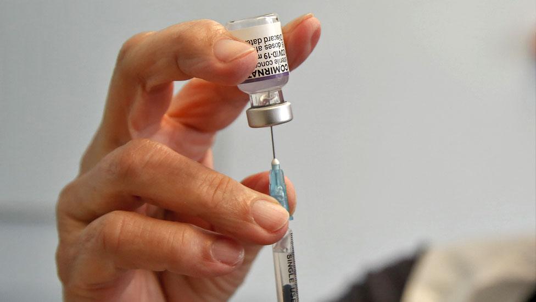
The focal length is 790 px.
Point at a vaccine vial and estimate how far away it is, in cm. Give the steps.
Pixel: (265, 70)
Endpoints: (258, 16), (271, 125)
Apparent span = √((271 - 258)² + (125 - 16)²) = 110 px
Physical span ≈ 3.2 cm
Depth = focal length × physical span / apparent span = 790 × 3.2 / 110 = 23.0 cm
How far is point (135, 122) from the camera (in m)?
0.261
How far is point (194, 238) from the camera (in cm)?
23.3
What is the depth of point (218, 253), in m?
0.233
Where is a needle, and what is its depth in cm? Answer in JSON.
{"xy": [272, 141], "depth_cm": 24.3}
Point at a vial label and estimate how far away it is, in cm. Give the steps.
Pixel: (266, 50)
Endpoints: (258, 25), (273, 78)
Apparent span = √((273 - 258)² + (78 - 25)²) = 55 px
Physical span ≈ 1.6 cm
Depth = focal length × physical span / apparent span = 790 × 1.6 / 55 = 23.0 cm
